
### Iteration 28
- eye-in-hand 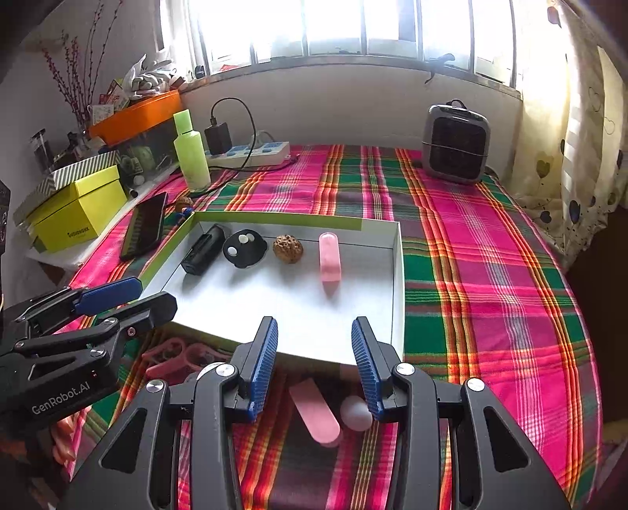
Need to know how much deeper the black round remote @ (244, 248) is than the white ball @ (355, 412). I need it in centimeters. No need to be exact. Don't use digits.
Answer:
twelve centimetres
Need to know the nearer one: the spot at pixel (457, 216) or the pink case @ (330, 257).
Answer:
the pink case @ (330, 257)

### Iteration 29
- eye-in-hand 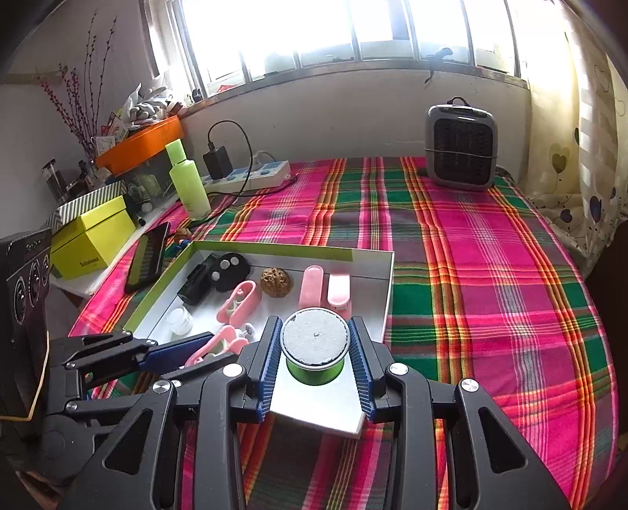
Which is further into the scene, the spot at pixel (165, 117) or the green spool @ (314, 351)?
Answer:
the spot at pixel (165, 117)
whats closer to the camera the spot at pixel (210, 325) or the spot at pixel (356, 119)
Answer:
the spot at pixel (210, 325)
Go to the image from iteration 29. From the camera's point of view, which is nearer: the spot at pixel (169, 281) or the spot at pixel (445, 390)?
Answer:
the spot at pixel (445, 390)
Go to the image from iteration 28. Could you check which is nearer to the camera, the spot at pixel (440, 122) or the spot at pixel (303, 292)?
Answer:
the spot at pixel (303, 292)
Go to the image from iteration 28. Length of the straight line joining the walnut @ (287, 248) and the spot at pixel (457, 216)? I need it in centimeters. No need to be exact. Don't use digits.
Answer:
twenty-three centimetres
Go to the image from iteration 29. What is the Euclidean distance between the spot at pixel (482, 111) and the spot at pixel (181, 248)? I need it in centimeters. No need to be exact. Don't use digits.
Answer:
forty-nine centimetres
